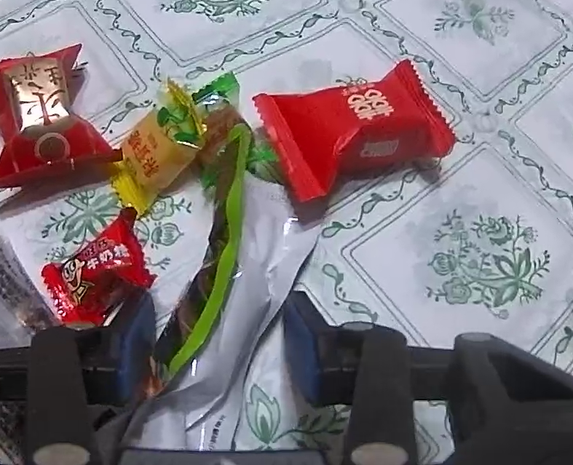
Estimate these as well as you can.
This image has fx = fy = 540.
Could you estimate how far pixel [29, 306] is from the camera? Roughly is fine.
Measured from the camera, pixel [29, 306] is 6 in away.

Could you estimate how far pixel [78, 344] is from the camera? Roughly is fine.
Measured from the camera, pixel [78, 344] is 4 in away.

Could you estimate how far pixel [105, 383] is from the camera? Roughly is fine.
Measured from the camera, pixel [105, 383] is 4 in away.

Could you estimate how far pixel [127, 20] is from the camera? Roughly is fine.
Measured from the camera, pixel [127, 20] is 9 in away.

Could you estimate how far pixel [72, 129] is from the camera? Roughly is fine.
Measured from the camera, pixel [72, 129] is 7 in away.

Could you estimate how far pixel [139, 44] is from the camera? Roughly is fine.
Measured from the camera, pixel [139, 44] is 9 in away.

